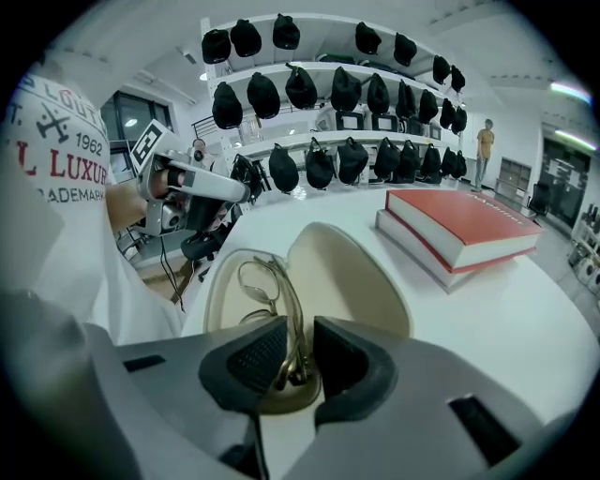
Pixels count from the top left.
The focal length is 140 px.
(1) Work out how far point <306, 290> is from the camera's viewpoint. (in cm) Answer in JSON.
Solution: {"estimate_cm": 14.8}
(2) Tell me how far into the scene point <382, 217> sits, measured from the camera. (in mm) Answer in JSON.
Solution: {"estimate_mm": 223}
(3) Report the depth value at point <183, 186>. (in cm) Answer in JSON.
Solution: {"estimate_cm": 13.2}
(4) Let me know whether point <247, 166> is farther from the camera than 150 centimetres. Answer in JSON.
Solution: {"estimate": false}
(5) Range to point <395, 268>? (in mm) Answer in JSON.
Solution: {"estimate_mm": 166}
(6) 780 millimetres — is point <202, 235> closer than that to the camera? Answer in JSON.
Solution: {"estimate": false}
